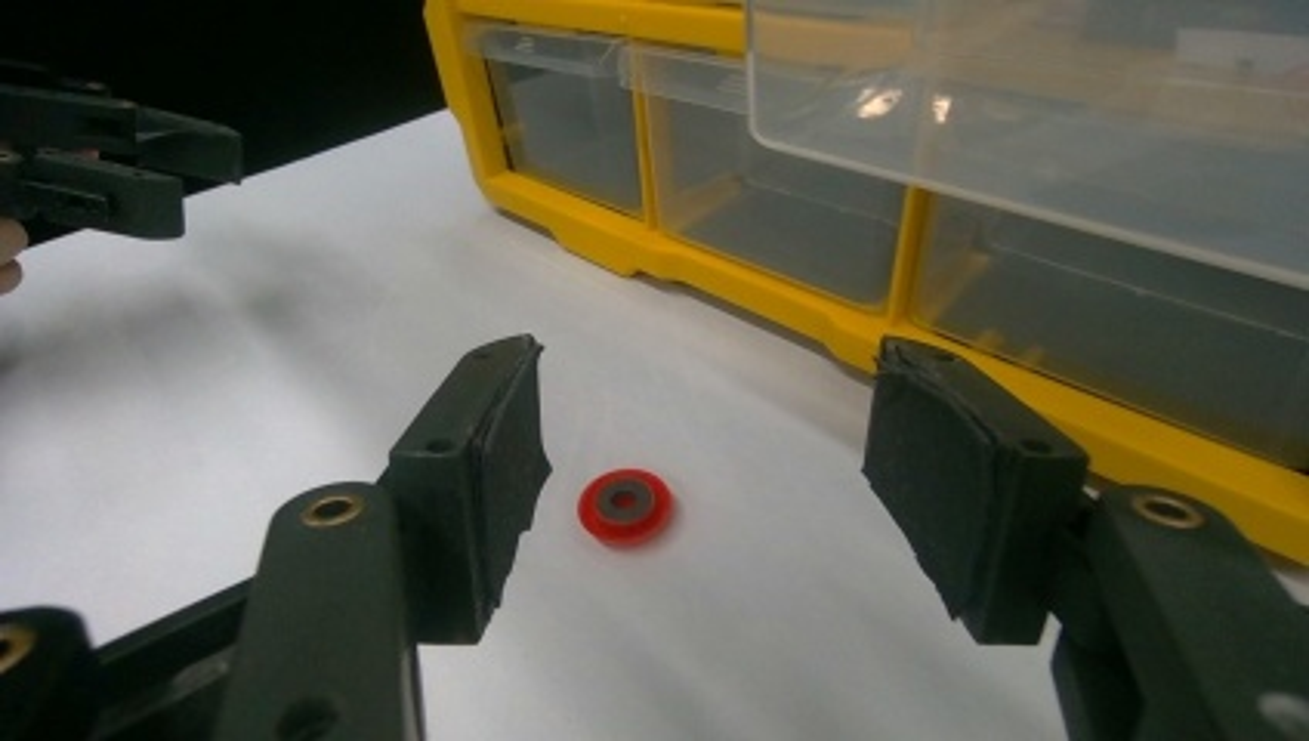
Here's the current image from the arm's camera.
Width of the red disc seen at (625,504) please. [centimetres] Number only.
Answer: 2.9
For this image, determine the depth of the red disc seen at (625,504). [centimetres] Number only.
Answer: 21.0
